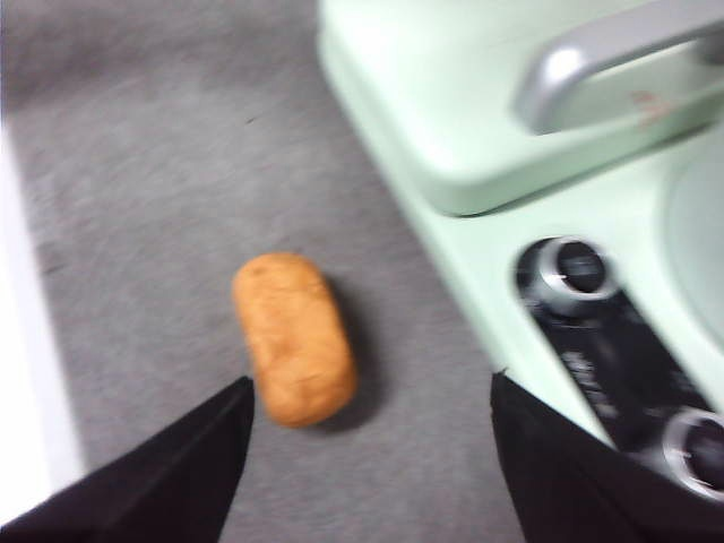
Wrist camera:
What's the physical length of the orange-brown potato? Tell me briefly. The estimate for the length of the orange-brown potato is 8.8 centimetres.
The orange-brown potato — how wide is it in reality? Tell me briefly. The true width of the orange-brown potato is 4.6 centimetres.
What's the depth of the orange-brown potato in this frame? Tell me briefly. The range from the camera to the orange-brown potato is 24.0 centimetres.
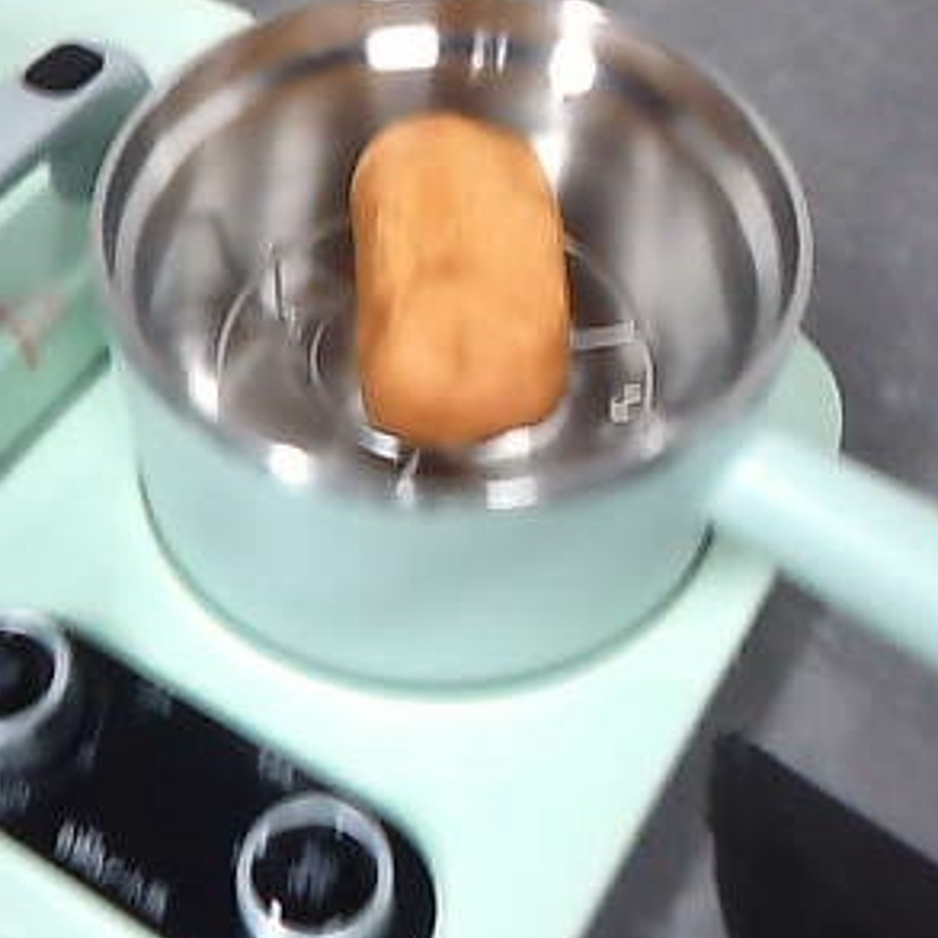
What's the depth of the small steamer in this frame? Tell me briefly. The range from the camera to the small steamer is 29.3 centimetres.
